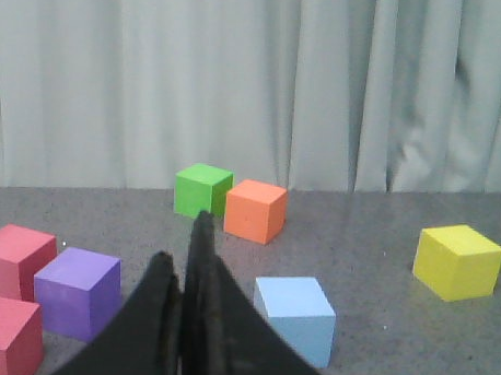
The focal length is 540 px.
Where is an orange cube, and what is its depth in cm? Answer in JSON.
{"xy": [255, 204], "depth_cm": 67.9}
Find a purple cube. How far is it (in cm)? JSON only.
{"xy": [78, 286], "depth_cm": 48.9}
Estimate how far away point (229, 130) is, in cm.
82.6
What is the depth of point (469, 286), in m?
0.59
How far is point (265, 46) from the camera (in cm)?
78.4
